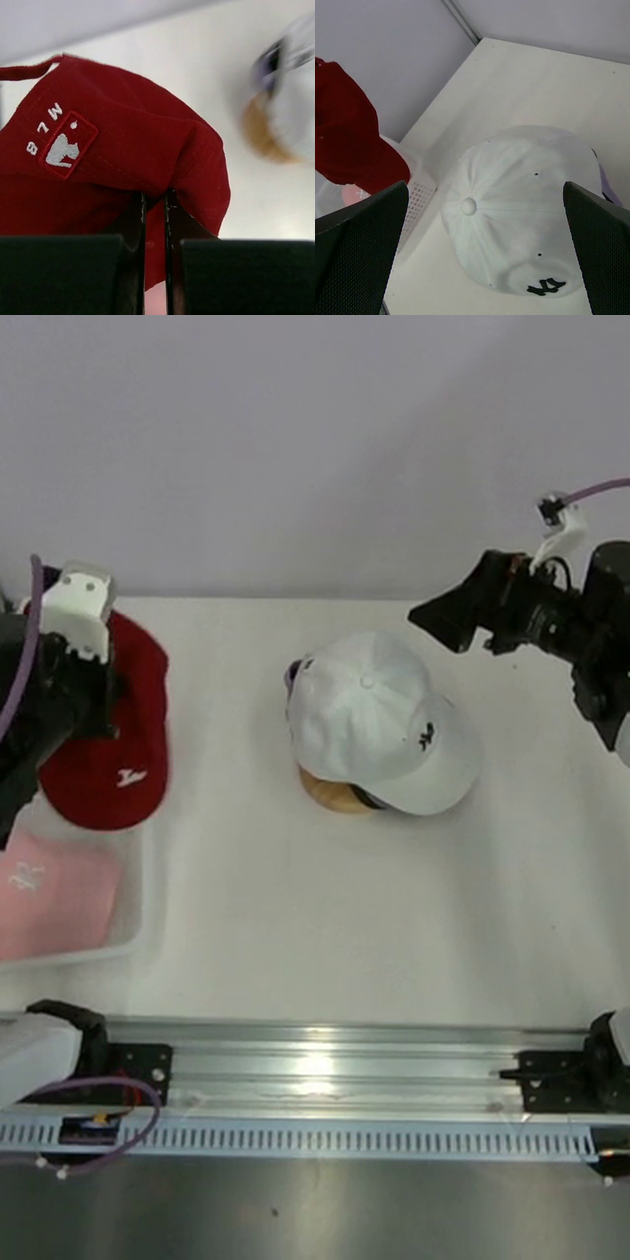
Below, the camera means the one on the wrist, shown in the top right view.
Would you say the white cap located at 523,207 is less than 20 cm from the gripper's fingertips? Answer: yes
